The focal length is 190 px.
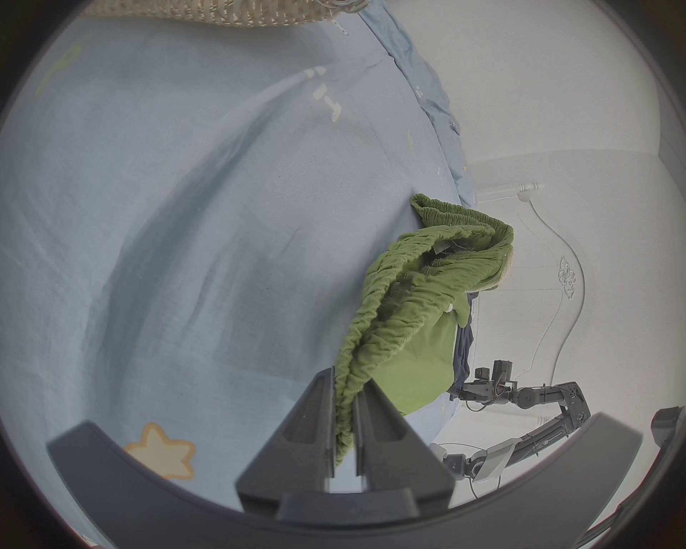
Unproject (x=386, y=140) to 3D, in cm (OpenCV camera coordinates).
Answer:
(5.3, -16.4, 19.3)

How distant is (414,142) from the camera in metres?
0.282

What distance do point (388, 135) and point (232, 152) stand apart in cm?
20.9

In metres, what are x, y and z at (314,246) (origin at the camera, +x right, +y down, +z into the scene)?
(-0.017, -0.017, 0.110)

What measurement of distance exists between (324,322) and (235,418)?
0.074 metres

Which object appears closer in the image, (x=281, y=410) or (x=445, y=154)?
(x=281, y=410)

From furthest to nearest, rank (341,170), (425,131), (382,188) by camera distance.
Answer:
(425,131) > (382,188) > (341,170)

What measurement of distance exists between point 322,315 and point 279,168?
0.089 m

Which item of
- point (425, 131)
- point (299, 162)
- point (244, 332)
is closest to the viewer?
point (244, 332)

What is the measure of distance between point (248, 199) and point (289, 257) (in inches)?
1.42

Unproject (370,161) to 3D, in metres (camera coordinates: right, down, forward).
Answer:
(0.026, -0.109, 0.161)

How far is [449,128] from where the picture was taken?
19.55 inches

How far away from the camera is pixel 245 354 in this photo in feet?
0.249

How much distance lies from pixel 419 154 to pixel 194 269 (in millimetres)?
381

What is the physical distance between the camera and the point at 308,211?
0.349ft

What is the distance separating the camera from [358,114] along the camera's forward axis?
15.1 centimetres

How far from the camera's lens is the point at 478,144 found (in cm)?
117.3

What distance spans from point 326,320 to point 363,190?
0.110 meters

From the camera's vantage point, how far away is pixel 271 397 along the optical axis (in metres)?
0.083

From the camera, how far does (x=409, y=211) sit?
0.226m

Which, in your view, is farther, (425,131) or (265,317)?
(425,131)

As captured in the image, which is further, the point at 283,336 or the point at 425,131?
the point at 425,131

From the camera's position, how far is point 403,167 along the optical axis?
226 millimetres
